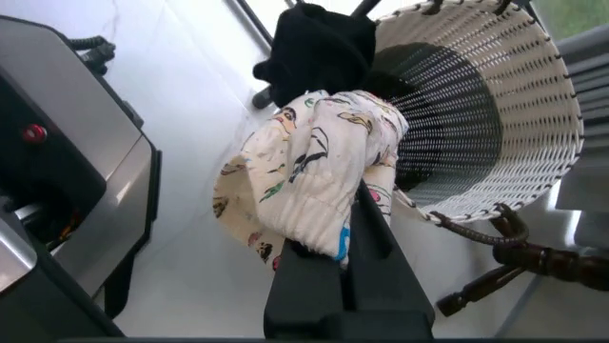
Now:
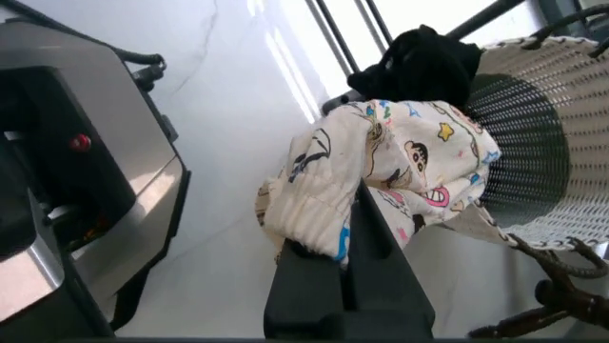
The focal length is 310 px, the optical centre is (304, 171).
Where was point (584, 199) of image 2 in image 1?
[517, 158]
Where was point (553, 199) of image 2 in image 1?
[490, 162]
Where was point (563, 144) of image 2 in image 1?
[492, 106]
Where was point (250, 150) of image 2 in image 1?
[180, 156]
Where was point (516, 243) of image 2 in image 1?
[439, 220]
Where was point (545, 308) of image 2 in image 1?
[503, 266]
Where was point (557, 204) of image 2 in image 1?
[493, 167]
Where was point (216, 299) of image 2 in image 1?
[169, 317]
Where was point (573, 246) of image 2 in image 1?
[499, 212]
